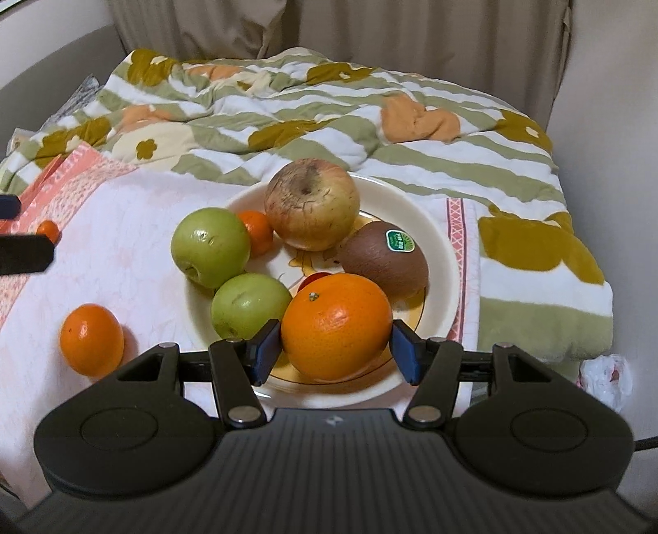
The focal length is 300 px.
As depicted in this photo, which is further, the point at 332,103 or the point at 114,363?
the point at 332,103

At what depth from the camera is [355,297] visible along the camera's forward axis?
0.424ft

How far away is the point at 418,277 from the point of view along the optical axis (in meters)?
0.206

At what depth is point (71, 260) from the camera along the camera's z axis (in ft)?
0.851

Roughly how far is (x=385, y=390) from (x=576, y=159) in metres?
1.009

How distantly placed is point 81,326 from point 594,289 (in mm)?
576

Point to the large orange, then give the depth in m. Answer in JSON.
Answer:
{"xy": [336, 326], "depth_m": 0.121}

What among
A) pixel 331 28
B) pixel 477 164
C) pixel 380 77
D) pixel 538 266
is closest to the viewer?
pixel 538 266

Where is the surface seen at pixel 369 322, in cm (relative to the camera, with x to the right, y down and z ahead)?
(1.5, 2.9, 12.4)

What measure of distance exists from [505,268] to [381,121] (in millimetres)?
469

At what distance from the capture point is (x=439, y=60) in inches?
40.88

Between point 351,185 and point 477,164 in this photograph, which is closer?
point 351,185

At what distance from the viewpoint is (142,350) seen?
0.668ft

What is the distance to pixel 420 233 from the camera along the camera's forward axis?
0.243m

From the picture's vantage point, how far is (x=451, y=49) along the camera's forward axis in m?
0.985

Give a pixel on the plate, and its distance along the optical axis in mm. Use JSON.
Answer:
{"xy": [442, 246], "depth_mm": 222}

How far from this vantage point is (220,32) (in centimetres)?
104.7

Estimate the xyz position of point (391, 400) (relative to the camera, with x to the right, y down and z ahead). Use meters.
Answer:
(0.038, 0.097, 0.184)

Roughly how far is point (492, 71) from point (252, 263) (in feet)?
4.310
